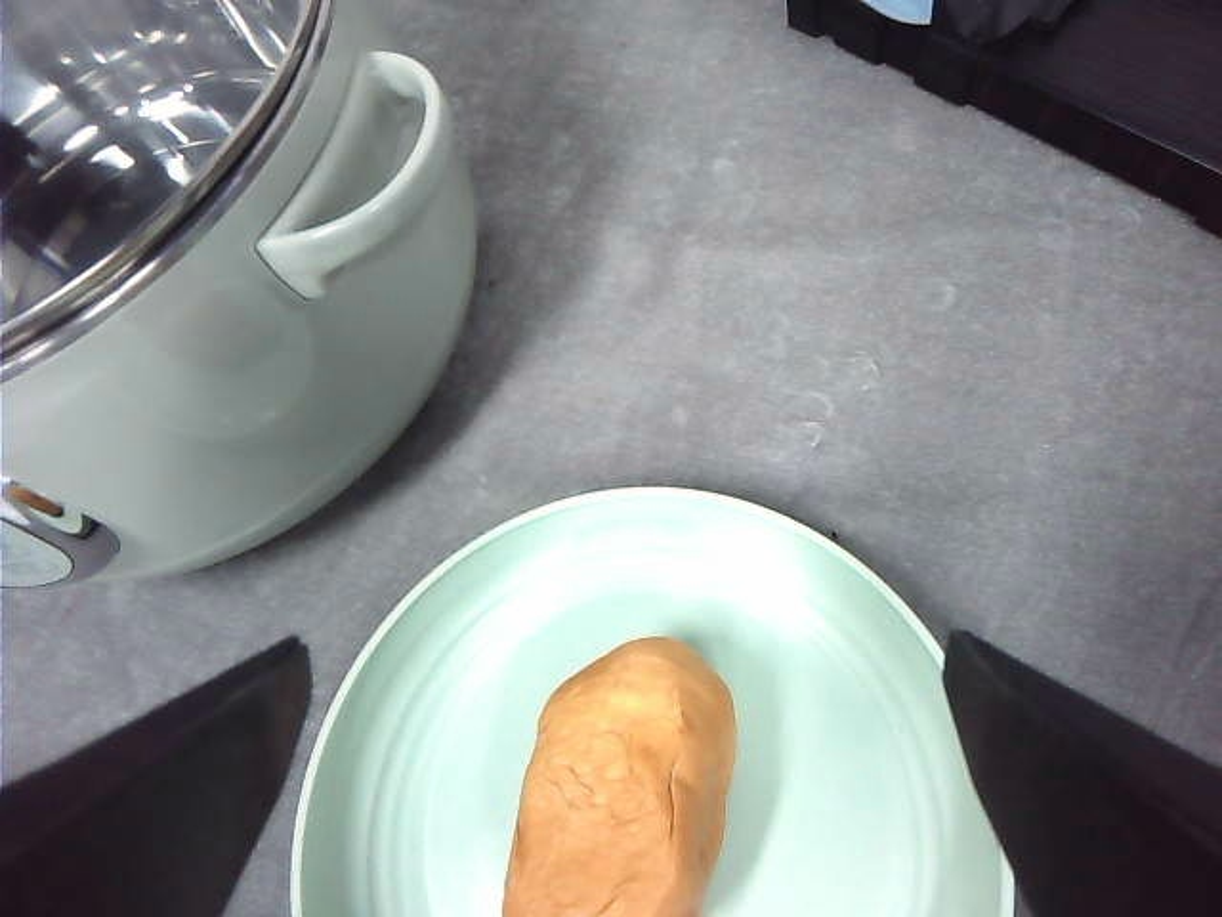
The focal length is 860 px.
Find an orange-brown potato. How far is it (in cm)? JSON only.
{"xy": [621, 805], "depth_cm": 21.4}
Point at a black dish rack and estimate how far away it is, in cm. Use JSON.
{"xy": [1070, 79], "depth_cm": 33.9}
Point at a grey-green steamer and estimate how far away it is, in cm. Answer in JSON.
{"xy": [231, 365], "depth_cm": 24.3}
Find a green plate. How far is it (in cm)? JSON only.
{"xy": [841, 633], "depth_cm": 26.8}
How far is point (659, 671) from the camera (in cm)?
23.4
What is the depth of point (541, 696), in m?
0.282
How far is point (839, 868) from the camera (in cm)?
24.5
